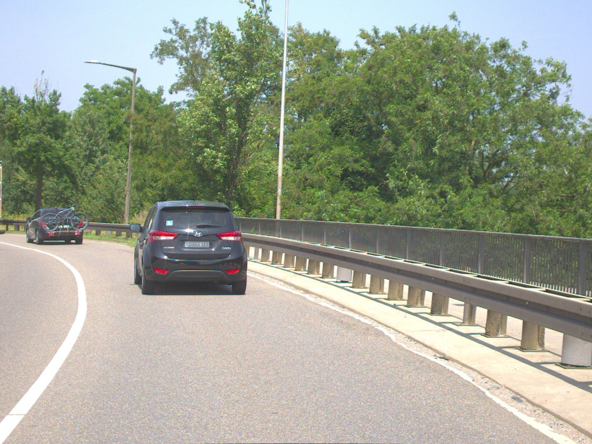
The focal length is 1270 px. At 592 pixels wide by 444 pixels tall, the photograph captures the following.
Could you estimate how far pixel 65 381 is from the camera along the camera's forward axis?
35.8 feet

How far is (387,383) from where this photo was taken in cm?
1088

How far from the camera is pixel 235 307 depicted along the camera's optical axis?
1891 centimetres

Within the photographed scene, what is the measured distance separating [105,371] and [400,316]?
19.1 feet

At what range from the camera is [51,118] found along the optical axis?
219ft

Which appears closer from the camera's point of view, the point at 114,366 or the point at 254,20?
the point at 114,366

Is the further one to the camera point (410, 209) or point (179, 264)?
point (410, 209)

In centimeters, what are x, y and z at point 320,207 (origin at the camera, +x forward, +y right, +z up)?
(4101, 81, 46)

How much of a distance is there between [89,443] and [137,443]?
0.30m

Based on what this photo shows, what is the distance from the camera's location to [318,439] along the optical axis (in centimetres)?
829

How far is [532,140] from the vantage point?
4248cm

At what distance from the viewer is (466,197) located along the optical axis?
1633 inches

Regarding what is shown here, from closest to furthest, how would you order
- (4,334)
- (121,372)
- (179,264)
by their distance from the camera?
(121,372) < (4,334) < (179,264)

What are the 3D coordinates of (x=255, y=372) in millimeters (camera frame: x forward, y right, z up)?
(11582, -369, -1361)

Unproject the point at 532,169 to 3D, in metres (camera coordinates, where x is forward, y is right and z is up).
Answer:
(41.77, 7.80, 1.73)

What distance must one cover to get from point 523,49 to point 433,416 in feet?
120

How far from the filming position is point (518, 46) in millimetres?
44050

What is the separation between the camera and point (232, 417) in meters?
9.10

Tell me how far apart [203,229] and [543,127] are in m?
25.2

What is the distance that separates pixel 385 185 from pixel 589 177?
29.3 feet

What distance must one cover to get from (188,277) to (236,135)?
2991 centimetres

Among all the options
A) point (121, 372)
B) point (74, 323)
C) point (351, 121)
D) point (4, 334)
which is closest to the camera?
point (121, 372)

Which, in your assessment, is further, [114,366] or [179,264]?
[179,264]
